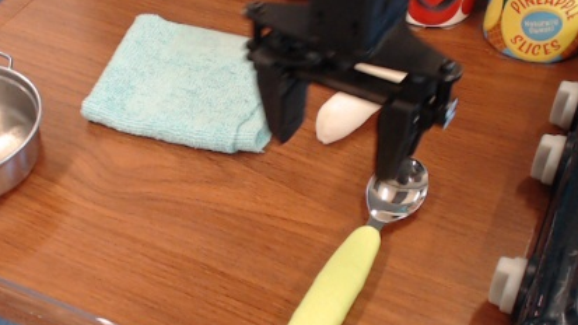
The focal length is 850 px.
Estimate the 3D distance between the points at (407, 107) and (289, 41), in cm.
6.7
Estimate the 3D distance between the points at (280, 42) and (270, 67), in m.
0.012
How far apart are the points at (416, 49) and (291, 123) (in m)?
0.082
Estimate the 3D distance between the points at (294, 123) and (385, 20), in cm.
8.2
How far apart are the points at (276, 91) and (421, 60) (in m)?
0.071
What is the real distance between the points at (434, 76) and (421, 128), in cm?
4.7
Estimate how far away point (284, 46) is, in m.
0.389
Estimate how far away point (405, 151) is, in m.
0.375
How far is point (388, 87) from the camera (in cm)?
37.2
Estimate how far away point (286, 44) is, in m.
0.389
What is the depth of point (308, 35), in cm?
37.0
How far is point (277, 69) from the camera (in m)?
0.383
